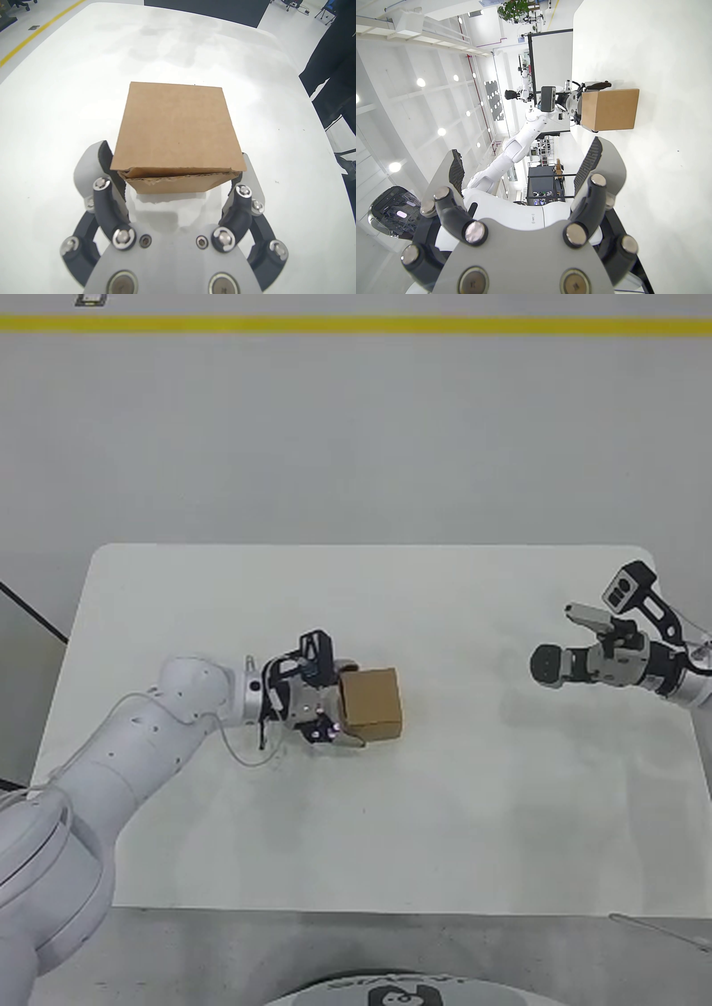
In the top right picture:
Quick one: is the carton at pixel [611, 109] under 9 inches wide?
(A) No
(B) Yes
B
